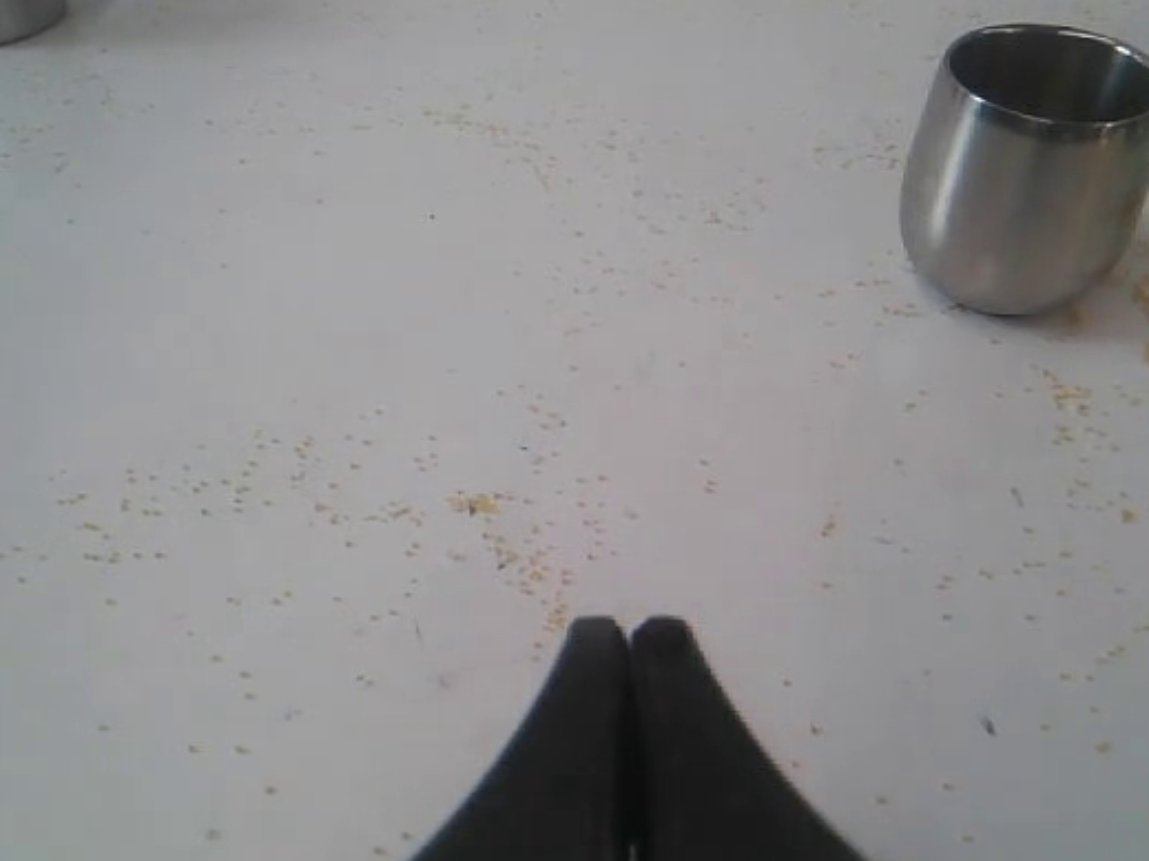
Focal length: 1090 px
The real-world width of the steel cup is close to 7cm.
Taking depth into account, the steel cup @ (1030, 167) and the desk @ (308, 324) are 23cm apart.
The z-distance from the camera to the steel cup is 33cm.
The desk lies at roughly 37cm from the camera.
